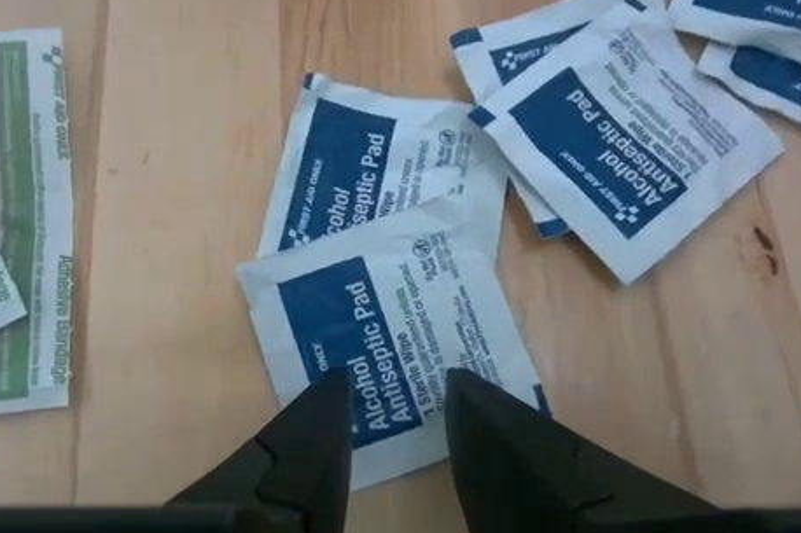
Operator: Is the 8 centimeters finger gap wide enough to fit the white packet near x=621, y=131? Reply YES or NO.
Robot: YES.
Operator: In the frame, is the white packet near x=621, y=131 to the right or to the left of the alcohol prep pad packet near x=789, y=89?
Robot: Left.
